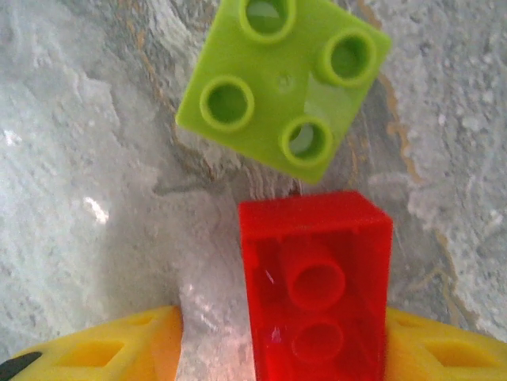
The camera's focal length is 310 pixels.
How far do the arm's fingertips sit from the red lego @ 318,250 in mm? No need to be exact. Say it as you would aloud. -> thirty-eight millimetres
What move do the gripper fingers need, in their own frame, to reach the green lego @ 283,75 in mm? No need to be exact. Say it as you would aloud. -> right: four millimetres / up: sixty-six millimetres / back: ten millimetres
